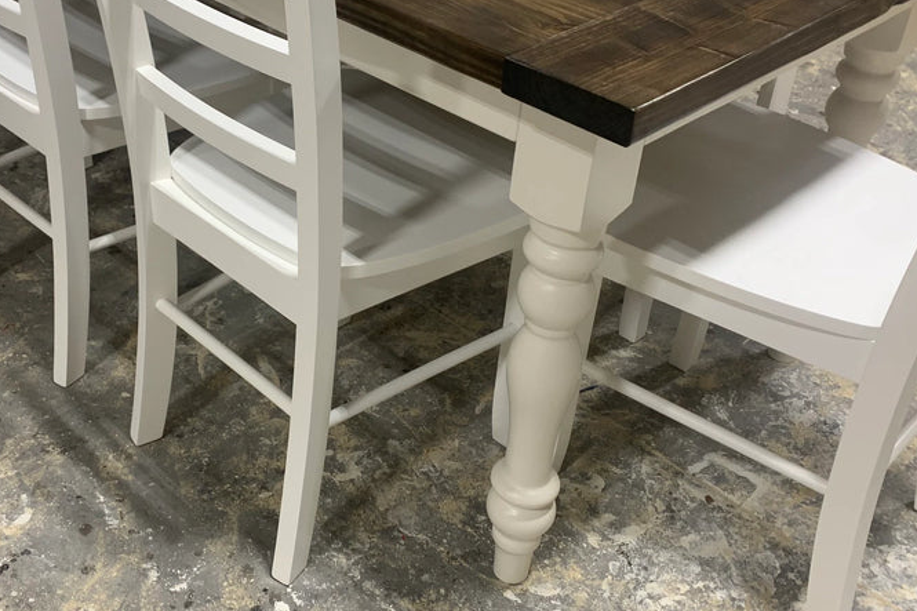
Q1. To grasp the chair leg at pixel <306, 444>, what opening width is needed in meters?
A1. 0.05

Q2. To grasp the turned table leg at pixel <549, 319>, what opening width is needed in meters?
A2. 0.08

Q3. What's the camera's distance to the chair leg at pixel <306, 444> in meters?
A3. 2.04

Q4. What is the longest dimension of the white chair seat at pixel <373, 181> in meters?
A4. 0.45

